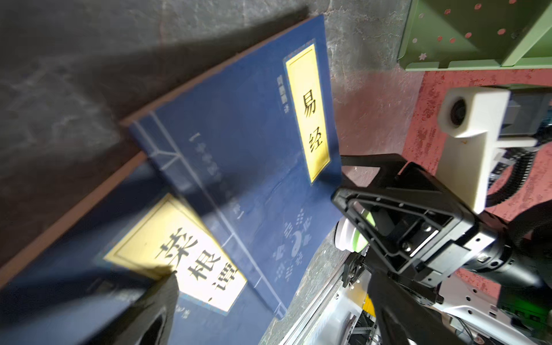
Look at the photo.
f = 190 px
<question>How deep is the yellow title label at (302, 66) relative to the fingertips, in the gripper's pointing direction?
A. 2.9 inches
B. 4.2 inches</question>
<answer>A</answer>
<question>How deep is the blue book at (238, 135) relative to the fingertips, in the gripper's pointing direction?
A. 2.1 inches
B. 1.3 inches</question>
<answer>B</answer>
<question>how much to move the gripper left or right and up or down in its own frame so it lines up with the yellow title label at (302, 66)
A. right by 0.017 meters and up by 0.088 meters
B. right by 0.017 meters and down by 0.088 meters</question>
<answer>A</answer>
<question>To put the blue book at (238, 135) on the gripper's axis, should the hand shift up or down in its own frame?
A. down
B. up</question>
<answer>B</answer>
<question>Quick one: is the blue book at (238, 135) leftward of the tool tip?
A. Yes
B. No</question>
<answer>A</answer>
